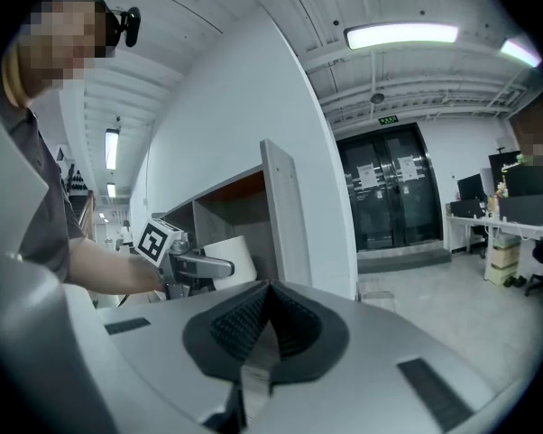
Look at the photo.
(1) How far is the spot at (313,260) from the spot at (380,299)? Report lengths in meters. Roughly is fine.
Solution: 1.23 meters
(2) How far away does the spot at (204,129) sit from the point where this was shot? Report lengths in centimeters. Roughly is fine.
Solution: 57 centimeters
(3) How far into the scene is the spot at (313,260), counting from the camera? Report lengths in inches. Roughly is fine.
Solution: 13 inches
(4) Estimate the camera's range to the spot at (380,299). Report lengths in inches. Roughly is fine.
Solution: 37 inches
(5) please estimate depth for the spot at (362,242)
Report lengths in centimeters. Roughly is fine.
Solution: 264 centimeters
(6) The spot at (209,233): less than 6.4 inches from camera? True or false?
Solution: False
